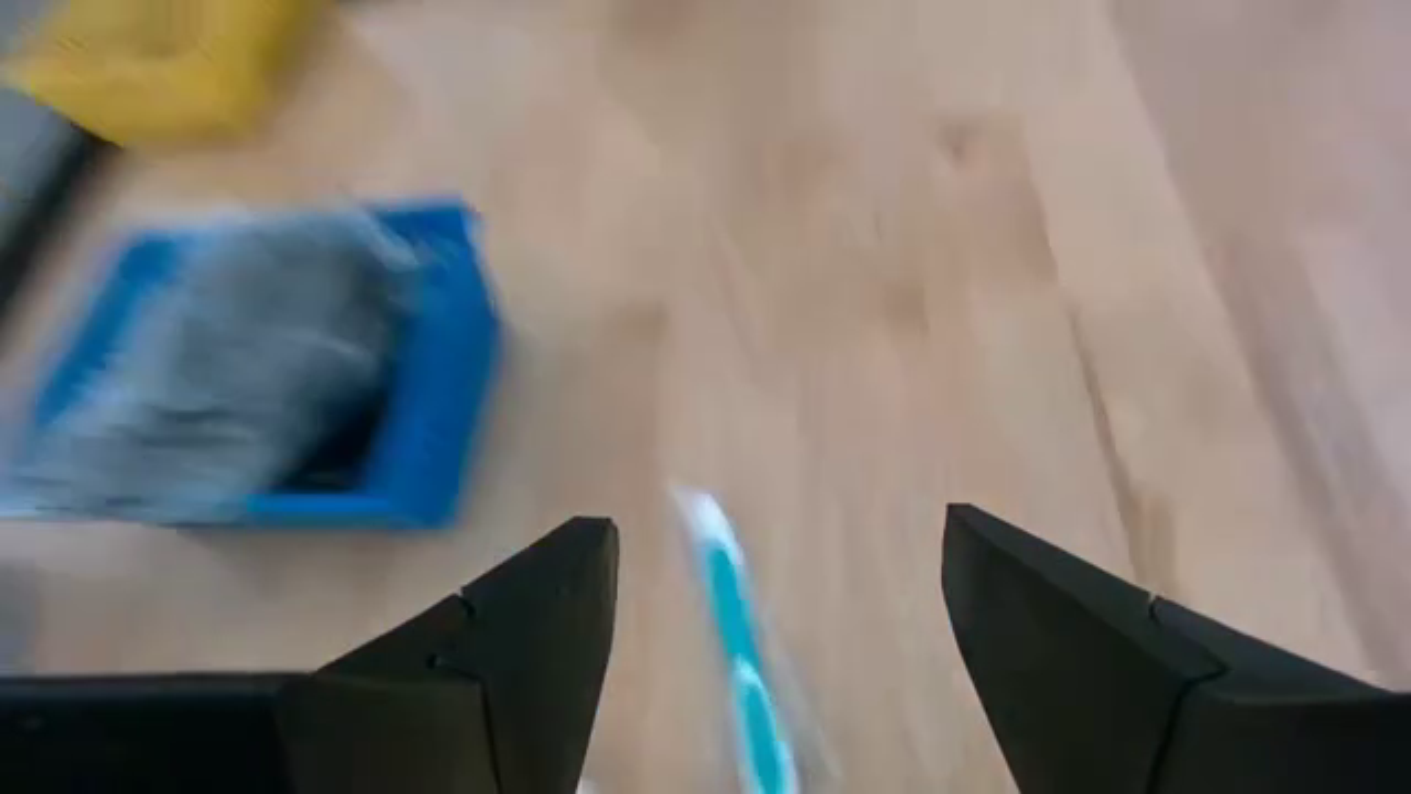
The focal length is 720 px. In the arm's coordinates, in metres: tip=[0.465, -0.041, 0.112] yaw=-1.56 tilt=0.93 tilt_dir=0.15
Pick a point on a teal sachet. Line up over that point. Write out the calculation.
Teal sachet: pixel (728, 629)
Going straight down, the gripper lands at: (822, 683)
Error right in the picture ≈ -0.027 m
Error up in the picture ≈ 0.017 m
Picture right, in the arm's axes = (cos(yaw), sin(yaw)) = (cos(-1.56), sin(-1.56)) = (0.011, -1.000)
Picture up, in the arm's axes = (-sin(yaw), cos(yaw)) = (1.000, 0.011)
Move = error right × picture right + error up × picture up = -0.027 × (0.011, -1.000) + 0.017 × (1.000, 0.011) = (0.017, 0.027) m
New position = tip + move = (0.465, -0.041) + (0.017, 0.027) = (0.482, -0.014) m
Length of the move = √(0.017² + 0.027²) = 0.032 m
Already lined up (within 0.02 m)? 0.032 ≥ 0.02, so no
